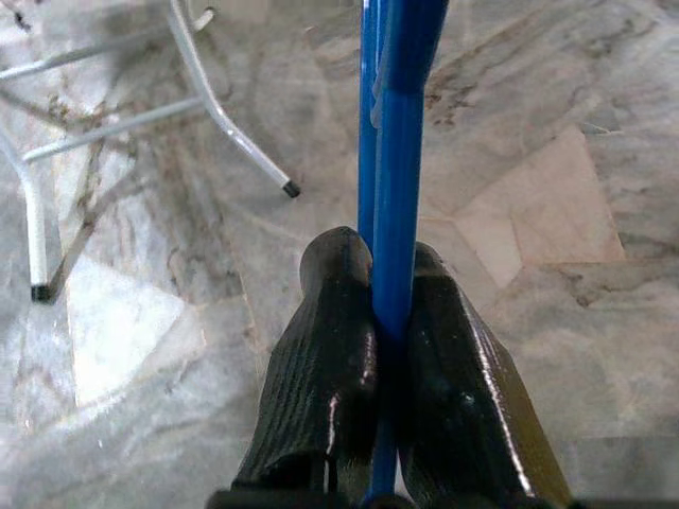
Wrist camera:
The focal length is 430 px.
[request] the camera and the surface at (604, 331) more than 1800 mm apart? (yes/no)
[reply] no
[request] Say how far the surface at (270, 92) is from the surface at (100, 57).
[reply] 429 mm
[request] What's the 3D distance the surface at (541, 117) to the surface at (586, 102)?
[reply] 124 mm
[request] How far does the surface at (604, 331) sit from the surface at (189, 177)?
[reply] 864 mm
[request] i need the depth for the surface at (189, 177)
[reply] 899 mm
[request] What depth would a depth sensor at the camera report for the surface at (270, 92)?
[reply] 1003 mm
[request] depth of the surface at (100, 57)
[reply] 1039 mm
